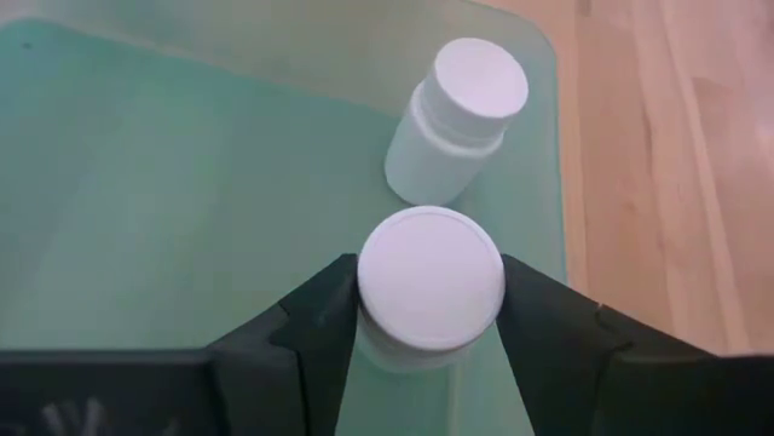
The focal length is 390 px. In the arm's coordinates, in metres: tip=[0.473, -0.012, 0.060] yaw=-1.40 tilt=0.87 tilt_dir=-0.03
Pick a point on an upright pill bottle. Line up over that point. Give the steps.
Upright pill bottle: at (431, 285)
Going straight down, the gripper lands at: (424, 288)
Error right in the picture ≈ -0.003 m
Error up in the picture ≈ -0.004 m
Picture right, in the arm's axes = (cos(yaw), sin(yaw)) = (cos(-1.40), sin(-1.40)) = (0.170, -0.985)
Picture up, in the arm's axes = (-sin(yaw), cos(yaw)) = (0.985, 0.170)
Move = error right × picture right + error up × picture up = -0.003 × (0.170, -0.985) + (-0.004) × (0.985, 0.170) = (-0.004, 0.002) m
New position = tip + move = (0.473, -0.012) + (-0.004, 0.002) = (0.469, -0.010) m
Distance to move = √((-0.004)² + 0.002²) = 0.004 m
Lined up before the move (within 0.02 m)? 0.004 < 0.02, so yes
